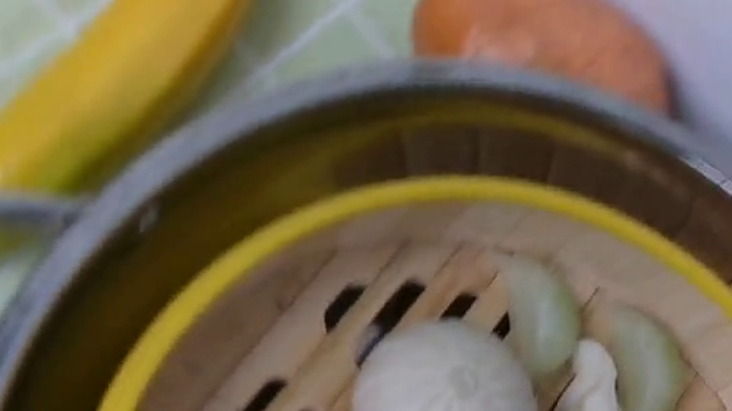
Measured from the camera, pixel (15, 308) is 0.327m away.
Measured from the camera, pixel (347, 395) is 0.343m away.
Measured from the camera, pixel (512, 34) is 0.400m away.
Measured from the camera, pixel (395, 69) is 0.351m away.
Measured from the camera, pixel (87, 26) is 0.425m away.
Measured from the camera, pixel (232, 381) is 0.344m away.
